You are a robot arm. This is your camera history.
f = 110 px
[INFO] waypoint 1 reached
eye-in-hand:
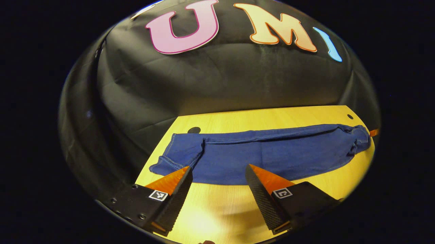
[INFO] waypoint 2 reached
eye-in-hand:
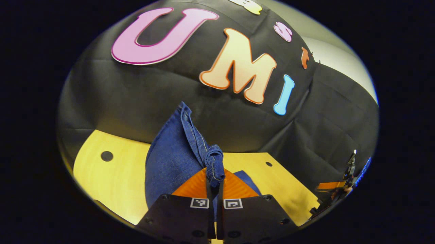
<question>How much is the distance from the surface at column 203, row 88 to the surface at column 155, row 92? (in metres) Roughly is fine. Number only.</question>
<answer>0.16</answer>
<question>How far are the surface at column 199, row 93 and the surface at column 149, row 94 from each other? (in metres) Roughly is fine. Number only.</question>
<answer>0.17</answer>
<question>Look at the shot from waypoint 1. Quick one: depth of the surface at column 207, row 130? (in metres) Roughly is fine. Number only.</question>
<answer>0.36</answer>
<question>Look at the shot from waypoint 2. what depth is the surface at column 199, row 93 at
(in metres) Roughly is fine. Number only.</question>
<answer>0.35</answer>
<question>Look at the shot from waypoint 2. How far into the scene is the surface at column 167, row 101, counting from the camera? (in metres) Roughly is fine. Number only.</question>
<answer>0.32</answer>
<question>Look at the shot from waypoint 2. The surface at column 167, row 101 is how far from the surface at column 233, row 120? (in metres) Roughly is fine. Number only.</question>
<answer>0.29</answer>
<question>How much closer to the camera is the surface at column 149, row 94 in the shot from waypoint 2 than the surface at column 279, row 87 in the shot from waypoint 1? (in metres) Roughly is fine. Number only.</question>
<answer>0.05</answer>
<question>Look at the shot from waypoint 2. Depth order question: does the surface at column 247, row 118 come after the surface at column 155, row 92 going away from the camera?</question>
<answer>yes</answer>
